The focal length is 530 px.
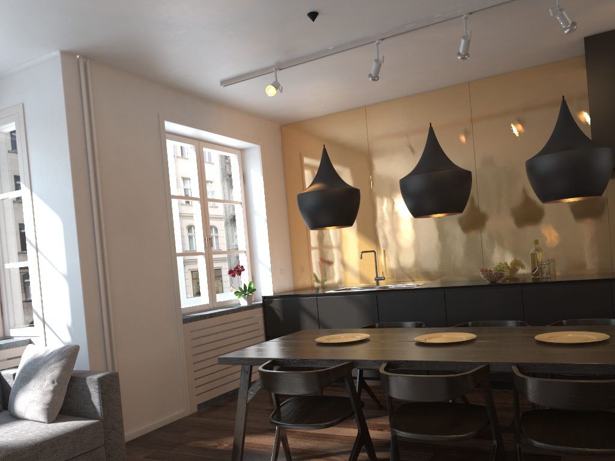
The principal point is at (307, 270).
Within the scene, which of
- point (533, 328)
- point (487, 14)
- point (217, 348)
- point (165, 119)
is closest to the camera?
point (533, 328)

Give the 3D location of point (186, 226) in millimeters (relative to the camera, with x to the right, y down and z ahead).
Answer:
(-11218, -4064, 49231)

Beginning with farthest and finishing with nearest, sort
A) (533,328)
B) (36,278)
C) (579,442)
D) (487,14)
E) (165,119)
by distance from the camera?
(165,119) > (36,278) > (487,14) > (533,328) > (579,442)

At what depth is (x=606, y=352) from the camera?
8.00ft

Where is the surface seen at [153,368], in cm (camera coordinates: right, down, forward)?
(-121, 77, 419)

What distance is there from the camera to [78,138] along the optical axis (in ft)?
12.2

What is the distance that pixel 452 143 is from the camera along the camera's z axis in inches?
204

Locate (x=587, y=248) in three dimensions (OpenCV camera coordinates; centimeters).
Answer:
(246, -19, 467)

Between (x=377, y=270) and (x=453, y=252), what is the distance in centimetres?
83

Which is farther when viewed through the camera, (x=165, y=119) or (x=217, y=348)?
(x=217, y=348)

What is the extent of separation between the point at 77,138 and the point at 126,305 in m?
1.24

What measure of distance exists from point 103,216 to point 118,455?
5.45ft

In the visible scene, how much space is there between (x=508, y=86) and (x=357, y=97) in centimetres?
141

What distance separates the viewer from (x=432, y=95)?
207 inches

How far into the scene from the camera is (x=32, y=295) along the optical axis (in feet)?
12.9

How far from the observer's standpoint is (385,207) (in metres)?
5.55

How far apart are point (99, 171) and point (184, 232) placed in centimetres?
4639

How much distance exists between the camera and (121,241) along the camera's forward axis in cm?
399

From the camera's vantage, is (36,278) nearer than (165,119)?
Yes

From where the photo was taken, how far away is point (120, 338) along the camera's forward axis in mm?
3922

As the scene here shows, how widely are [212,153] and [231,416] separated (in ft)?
163

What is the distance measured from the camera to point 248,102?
16.9ft

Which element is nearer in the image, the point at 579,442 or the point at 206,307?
the point at 579,442
